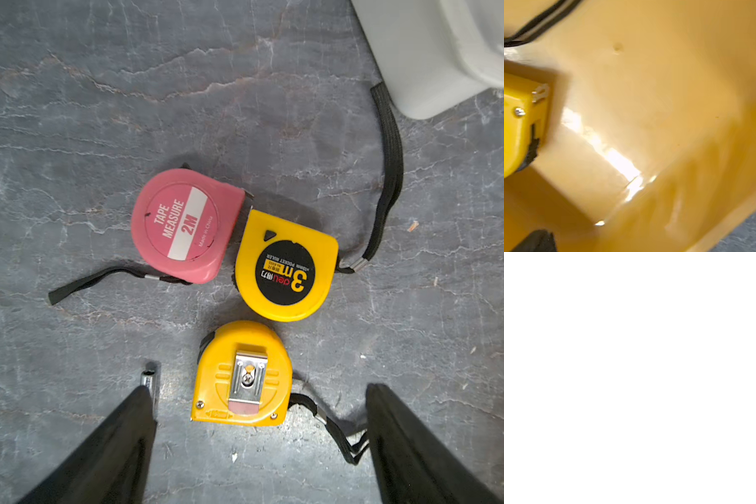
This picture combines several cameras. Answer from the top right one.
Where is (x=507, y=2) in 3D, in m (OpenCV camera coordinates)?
(-0.065, -0.063, 0.189)

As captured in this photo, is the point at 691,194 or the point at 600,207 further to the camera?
the point at 600,207

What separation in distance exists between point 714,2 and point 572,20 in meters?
0.078

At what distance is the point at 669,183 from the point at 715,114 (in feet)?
0.145

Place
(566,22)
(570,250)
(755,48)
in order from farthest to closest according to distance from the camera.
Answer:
1. (570,250)
2. (566,22)
3. (755,48)

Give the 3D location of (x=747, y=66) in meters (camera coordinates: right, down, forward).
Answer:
(0.063, -0.029, 0.168)

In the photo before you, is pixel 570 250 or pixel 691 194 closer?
pixel 691 194

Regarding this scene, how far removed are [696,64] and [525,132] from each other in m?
0.094

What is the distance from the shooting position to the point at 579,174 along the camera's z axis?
0.211m

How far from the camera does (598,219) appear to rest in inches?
8.53

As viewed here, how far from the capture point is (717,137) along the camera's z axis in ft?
0.588

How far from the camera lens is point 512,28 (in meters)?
0.193

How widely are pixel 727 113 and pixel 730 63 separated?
2.6 centimetres

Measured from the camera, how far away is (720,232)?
0.130 metres

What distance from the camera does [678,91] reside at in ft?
0.596

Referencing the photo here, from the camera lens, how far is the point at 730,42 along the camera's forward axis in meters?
0.166

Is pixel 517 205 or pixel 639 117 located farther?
pixel 517 205

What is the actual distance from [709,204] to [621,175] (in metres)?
0.071

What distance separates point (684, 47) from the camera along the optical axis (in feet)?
0.568

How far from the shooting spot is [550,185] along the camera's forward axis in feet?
0.712

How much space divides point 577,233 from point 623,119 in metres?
0.070

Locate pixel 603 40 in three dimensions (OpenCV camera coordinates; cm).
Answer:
(-1.3, -4.4, 18.3)

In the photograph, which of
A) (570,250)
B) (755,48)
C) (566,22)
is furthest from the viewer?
(570,250)
